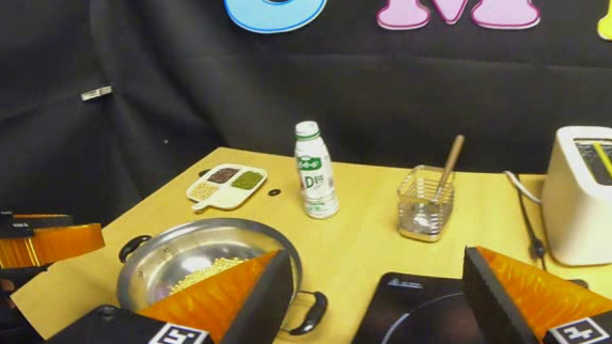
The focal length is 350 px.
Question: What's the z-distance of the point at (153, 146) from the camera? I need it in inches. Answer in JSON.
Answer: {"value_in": 42.7}

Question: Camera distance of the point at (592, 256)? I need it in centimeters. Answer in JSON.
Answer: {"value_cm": 35.3}

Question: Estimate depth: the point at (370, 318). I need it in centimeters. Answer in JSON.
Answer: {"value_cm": 37.9}

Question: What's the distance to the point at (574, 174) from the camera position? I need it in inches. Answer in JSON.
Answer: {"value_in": 14.2}

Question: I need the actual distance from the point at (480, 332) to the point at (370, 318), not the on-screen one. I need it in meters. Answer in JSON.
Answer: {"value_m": 0.130}

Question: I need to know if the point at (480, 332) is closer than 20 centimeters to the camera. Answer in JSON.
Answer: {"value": false}

